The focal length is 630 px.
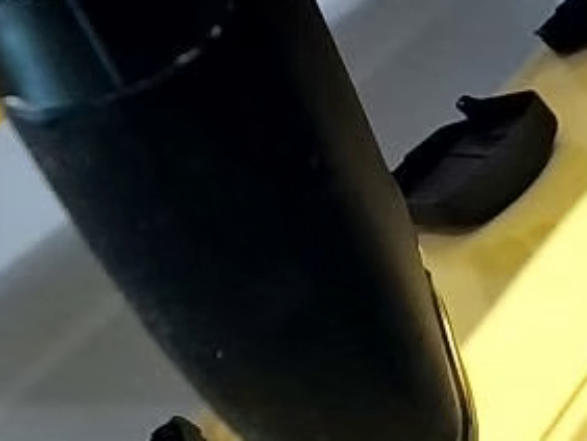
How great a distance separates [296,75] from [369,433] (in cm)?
5.3

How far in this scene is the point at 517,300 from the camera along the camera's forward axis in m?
0.370

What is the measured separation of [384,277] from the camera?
0.263ft

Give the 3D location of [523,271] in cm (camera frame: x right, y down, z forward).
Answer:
(14.4, 3.2, 38.8)

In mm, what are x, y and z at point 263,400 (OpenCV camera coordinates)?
(-3, 23, 86)

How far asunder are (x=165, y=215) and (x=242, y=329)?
1.8 cm

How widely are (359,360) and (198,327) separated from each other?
2.1cm

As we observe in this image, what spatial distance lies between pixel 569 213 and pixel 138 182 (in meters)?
0.389

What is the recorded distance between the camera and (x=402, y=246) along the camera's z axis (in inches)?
3.27

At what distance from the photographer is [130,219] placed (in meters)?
0.068

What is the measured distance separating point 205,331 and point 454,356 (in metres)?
0.042

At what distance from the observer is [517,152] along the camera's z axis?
46.5 centimetres

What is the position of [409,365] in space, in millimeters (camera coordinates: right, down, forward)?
(16, 20, 88)

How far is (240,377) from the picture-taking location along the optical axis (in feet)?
0.271

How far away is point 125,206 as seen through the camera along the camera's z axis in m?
0.067

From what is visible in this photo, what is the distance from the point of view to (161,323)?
0.264 ft

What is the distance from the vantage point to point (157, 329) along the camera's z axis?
0.271ft
